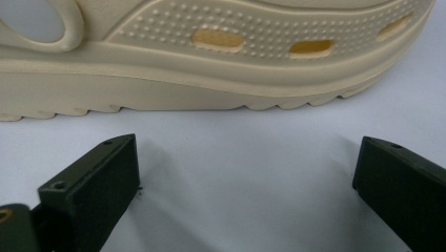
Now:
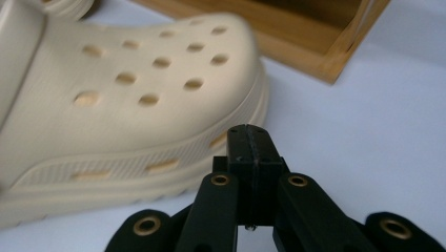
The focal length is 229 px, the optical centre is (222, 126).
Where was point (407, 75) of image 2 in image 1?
out of view
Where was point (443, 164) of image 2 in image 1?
out of view
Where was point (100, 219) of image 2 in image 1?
[63, 133]
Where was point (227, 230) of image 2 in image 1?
on the gripper
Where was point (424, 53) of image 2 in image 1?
out of view
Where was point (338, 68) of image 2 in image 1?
out of view
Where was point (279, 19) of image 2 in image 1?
out of view
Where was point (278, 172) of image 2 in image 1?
on the gripper
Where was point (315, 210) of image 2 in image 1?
on the gripper
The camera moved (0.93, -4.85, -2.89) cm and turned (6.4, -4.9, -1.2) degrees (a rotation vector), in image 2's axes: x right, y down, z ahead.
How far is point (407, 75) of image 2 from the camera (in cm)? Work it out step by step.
Match in image 1: out of view, so can't triangulate
Depth ≈ 19.5 cm
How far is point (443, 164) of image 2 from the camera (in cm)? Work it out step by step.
Match in image 1: out of view, so can't triangulate
Depth ≈ 15.6 cm
